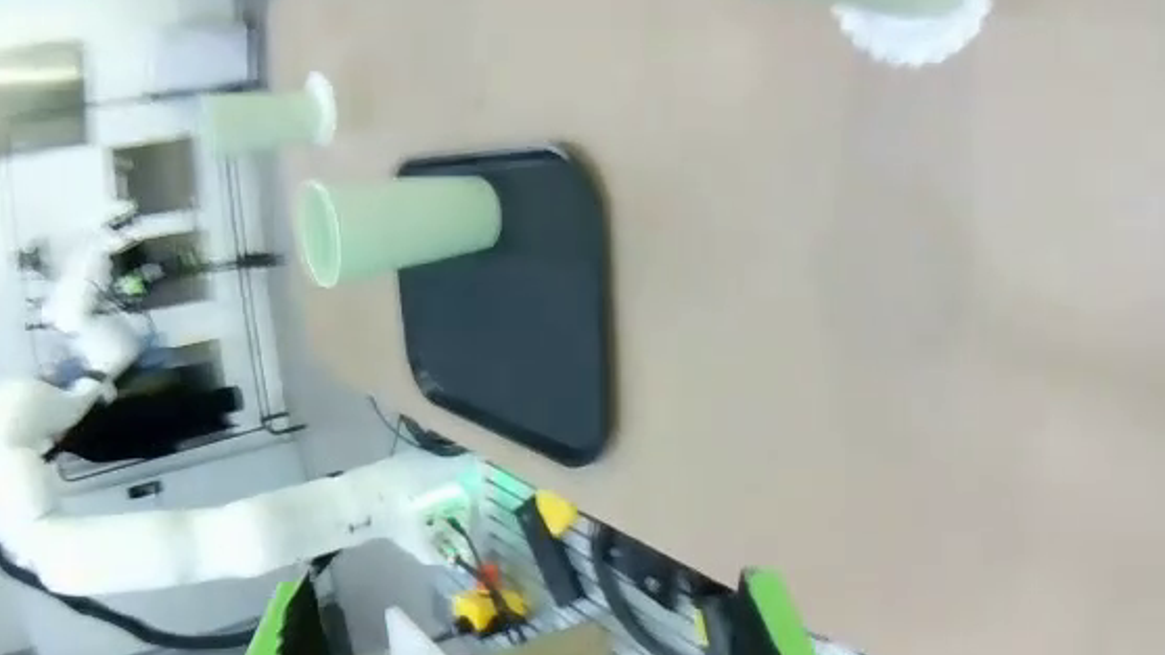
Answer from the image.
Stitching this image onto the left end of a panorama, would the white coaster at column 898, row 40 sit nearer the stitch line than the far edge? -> Yes
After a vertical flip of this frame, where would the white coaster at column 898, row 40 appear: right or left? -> Right
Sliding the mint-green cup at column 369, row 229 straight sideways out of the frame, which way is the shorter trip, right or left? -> Left
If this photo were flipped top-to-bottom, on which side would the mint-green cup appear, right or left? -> Left
